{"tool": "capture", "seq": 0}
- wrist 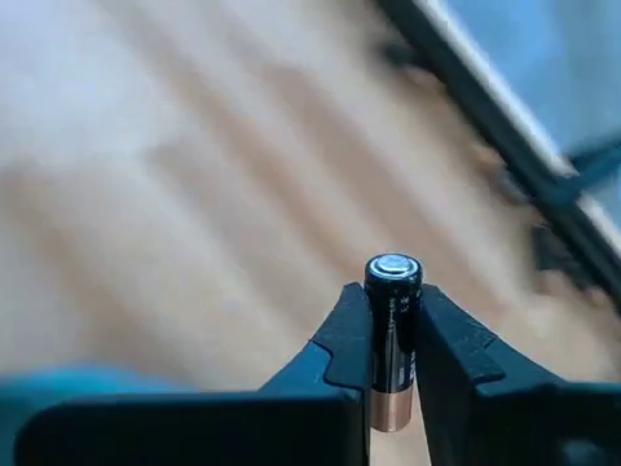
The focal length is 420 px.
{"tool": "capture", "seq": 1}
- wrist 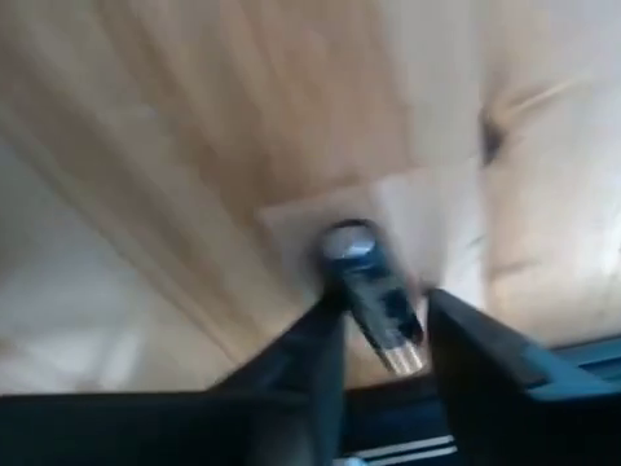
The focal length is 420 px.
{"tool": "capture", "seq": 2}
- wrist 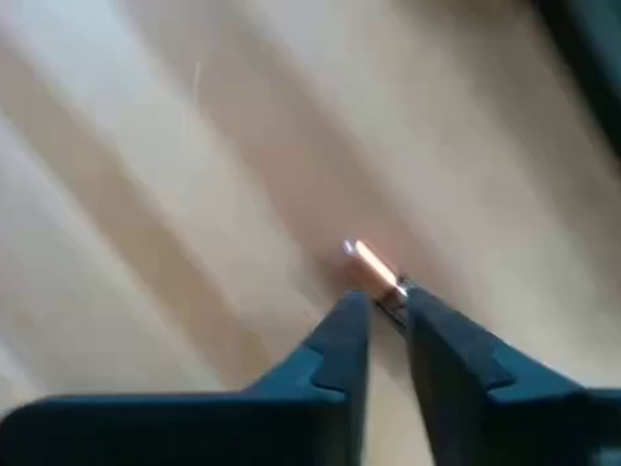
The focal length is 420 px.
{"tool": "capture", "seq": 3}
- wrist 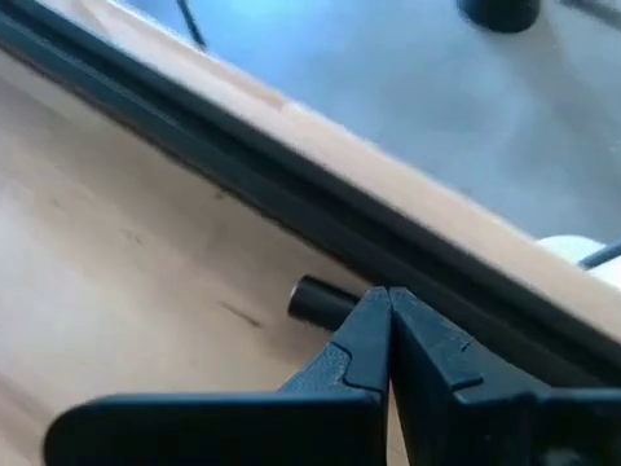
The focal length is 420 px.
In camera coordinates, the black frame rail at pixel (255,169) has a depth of 136 millimetres.
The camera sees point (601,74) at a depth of 1164 millimetres.
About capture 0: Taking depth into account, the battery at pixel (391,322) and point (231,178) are 199 millimetres apart.
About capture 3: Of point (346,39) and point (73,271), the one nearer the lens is point (73,271).
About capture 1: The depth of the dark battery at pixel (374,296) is 95 millimetres.
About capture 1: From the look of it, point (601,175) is 75 millimetres from the camera.
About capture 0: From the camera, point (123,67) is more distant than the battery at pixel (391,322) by 180 millimetres.
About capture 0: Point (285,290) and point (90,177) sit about 135 millimetres from each other.
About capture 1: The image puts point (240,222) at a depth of 80 millimetres.
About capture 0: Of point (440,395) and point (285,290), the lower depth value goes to point (440,395).
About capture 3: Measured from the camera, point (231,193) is 149 millimetres away.
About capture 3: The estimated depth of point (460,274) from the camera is 117 millimetres.
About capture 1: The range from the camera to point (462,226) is 83 millimetres.
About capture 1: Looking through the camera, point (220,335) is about 106 millimetres away.
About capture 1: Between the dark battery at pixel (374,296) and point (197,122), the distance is 53 millimetres.
